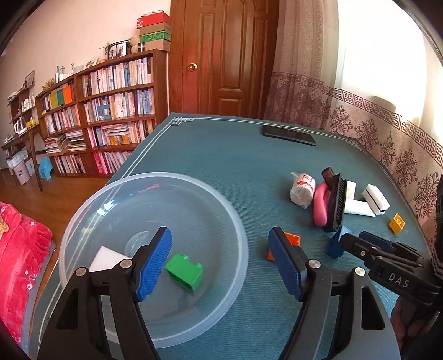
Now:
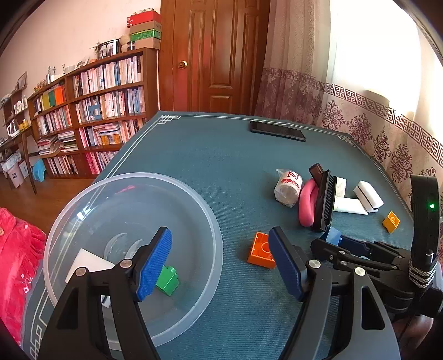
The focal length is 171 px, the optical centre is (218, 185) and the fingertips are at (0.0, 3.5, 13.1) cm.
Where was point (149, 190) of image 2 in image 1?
[170, 189]
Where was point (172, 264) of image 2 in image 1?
[197, 261]
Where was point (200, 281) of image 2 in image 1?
[226, 277]
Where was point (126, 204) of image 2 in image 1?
[147, 202]
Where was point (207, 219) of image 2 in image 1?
[230, 218]
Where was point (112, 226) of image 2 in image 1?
[132, 224]
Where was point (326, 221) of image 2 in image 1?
[338, 222]
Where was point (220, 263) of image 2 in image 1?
[245, 259]
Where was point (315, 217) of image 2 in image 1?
[328, 217]
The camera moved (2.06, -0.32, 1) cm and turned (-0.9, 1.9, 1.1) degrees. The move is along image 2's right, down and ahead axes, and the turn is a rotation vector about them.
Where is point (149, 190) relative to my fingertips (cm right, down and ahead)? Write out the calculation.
In image 1: (170, 189)
Lens distortion: too large to triangulate
Depth by eye ~ 22.7 cm
Right of the camera ~ -9.7 cm
Down from the camera ~ 0.8 cm
From the fingertips = (right, down, depth) - fingertips = (-9.7, 0.8, 22.7) - (0.0, 3.5, 13.1) = (-9.7, -2.7, 9.6) cm
Between the fingers? no
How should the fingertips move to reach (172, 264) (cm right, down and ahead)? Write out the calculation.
In image 1: (197, 261)
Lens distortion: too large to triangulate
Depth by eye ~ 16.8 cm
Right of the camera ~ -5.1 cm
Down from the camera ~ 8.8 cm
From the fingertips = (right, down, depth) - fingertips = (-5.1, 8.8, 16.8) - (0.0, 3.5, 13.1) = (-5.1, 5.3, 3.7) cm
Between the fingers? no
